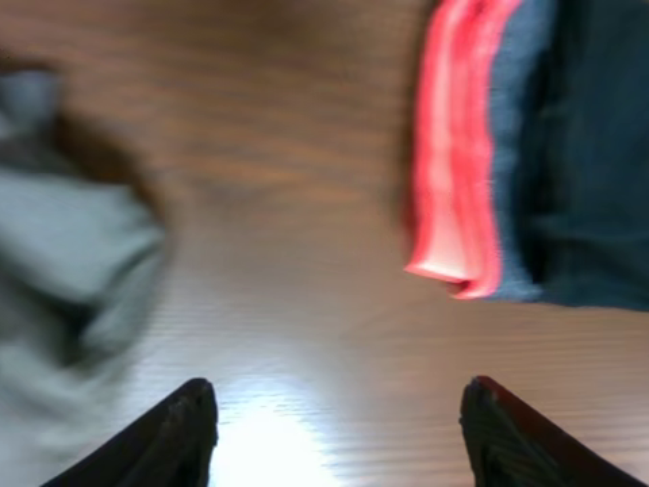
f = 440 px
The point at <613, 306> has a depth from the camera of 27.4 cm.
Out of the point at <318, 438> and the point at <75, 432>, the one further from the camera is the point at <318, 438>.
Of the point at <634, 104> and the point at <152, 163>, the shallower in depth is the point at <152, 163>.
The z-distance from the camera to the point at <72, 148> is 20.1 cm.
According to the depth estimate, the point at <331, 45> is 22.2 cm from the camera.
